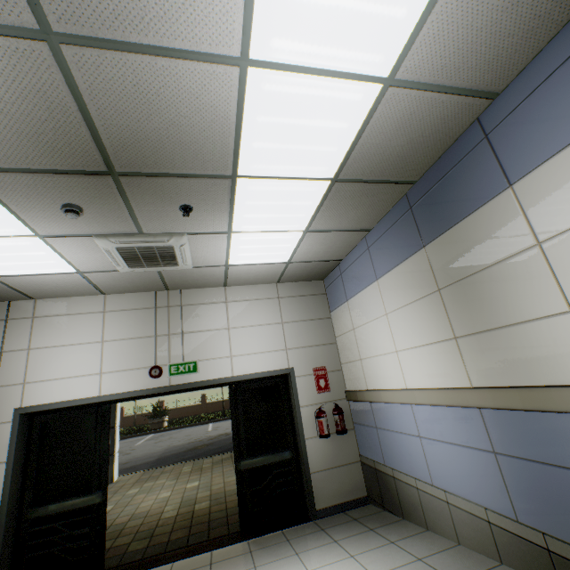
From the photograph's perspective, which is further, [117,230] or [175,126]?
[117,230]

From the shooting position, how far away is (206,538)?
4.31m

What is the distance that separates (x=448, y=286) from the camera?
284 cm

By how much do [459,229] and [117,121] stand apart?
116 inches

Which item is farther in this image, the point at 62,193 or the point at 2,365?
the point at 2,365

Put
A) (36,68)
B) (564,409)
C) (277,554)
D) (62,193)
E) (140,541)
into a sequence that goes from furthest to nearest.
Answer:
1. (140,541)
2. (277,554)
3. (62,193)
4. (564,409)
5. (36,68)

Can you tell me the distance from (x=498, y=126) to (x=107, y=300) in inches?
220

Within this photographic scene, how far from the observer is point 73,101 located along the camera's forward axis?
70.2 inches

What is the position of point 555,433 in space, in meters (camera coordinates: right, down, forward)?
(1.92, 1.05, 2.02)

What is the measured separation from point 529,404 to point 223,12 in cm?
321

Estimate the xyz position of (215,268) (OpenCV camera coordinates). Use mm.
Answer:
(-1103, -260, 4496)

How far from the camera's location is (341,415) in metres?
4.84

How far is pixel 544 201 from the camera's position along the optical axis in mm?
1991

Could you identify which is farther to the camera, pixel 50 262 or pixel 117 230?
pixel 50 262

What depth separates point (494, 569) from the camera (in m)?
2.40

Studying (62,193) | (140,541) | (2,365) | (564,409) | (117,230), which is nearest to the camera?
(564,409)

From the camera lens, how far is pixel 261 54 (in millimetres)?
1696

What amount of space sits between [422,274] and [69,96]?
3.35m

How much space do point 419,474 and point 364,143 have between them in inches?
148

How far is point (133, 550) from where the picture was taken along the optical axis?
429 cm

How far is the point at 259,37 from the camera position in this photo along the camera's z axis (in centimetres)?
161

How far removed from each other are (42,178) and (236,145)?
1601mm

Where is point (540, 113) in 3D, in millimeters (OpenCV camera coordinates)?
(1774, -1192, 1981)
